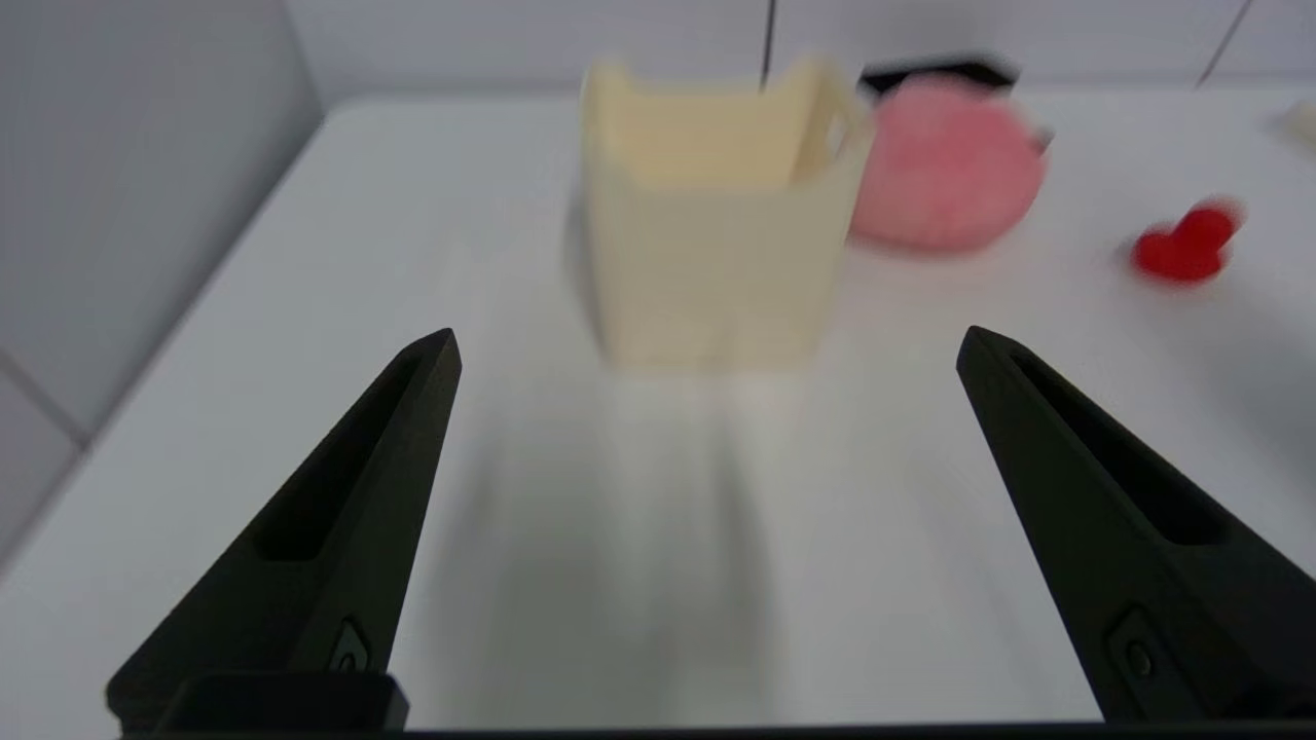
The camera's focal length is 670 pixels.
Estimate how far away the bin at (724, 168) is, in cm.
33.7
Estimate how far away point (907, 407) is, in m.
0.330
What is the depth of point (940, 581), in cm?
26.4
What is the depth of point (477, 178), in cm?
49.2
